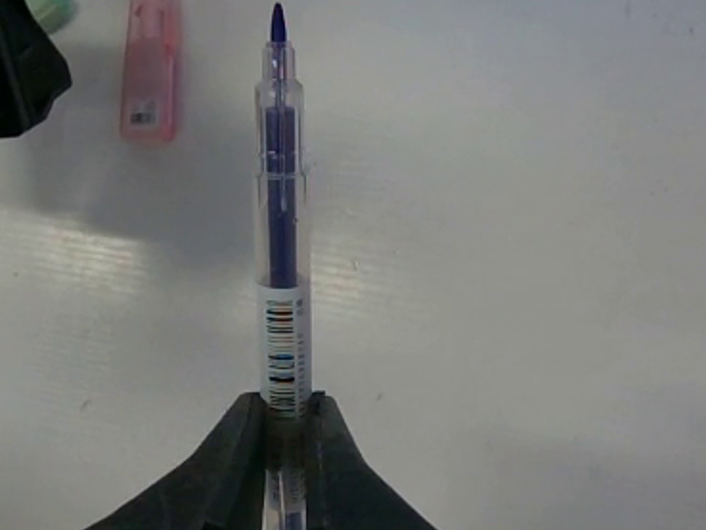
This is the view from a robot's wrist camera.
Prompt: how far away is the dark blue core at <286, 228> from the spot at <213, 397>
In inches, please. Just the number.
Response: 9

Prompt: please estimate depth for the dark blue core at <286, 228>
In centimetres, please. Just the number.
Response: 13

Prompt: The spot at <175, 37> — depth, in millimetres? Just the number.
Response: 369

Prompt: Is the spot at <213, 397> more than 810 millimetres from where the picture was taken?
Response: No

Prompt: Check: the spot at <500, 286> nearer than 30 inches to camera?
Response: Yes

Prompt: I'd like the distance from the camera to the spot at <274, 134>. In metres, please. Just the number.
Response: 0.13

